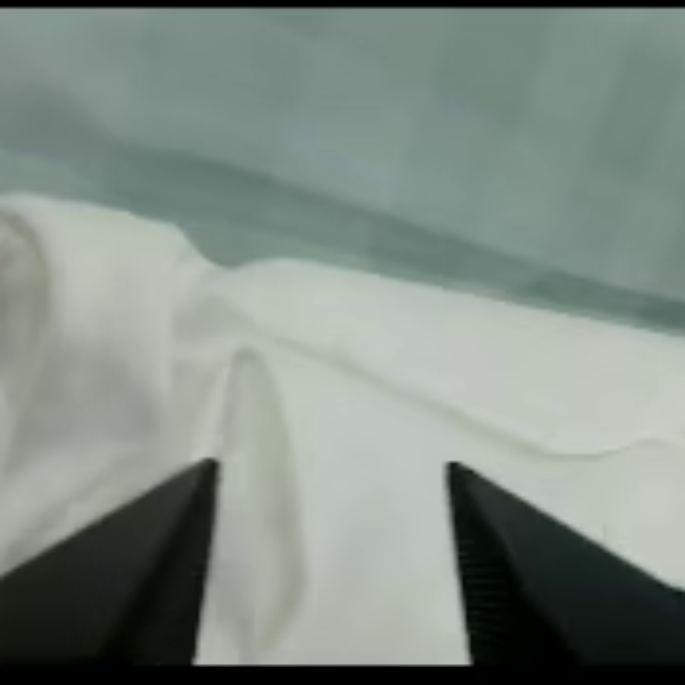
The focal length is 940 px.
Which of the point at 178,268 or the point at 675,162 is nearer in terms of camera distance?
the point at 178,268

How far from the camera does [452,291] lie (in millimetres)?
267

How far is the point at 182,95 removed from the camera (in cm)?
18.6

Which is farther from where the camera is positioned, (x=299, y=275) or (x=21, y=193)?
(x=299, y=275)

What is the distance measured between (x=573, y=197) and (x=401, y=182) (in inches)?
3.15

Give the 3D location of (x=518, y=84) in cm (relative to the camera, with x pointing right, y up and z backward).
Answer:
(4.8, 7.0, -25.4)

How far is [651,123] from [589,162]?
0.033 metres

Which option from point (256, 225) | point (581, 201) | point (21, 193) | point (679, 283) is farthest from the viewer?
point (679, 283)

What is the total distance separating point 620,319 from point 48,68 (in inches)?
9.53

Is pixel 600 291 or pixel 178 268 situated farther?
pixel 600 291

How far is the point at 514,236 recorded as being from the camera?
282 mm

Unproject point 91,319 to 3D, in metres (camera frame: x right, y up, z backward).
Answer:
(-0.050, 0.005, -0.190)

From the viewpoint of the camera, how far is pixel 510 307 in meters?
0.294

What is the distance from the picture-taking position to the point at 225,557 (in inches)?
9.81

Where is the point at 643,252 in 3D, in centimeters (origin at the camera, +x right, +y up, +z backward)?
(10.9, 3.3, -33.9)

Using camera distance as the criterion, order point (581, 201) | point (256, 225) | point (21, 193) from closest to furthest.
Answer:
1. point (21, 193)
2. point (256, 225)
3. point (581, 201)

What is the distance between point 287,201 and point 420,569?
15.7cm

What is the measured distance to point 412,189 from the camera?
0.243m

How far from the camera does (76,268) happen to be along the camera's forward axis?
184mm

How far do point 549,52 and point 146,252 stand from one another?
0.429 ft

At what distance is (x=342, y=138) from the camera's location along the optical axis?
0.219m

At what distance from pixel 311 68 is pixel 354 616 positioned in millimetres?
178

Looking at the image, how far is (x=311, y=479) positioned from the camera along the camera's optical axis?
0.261 meters
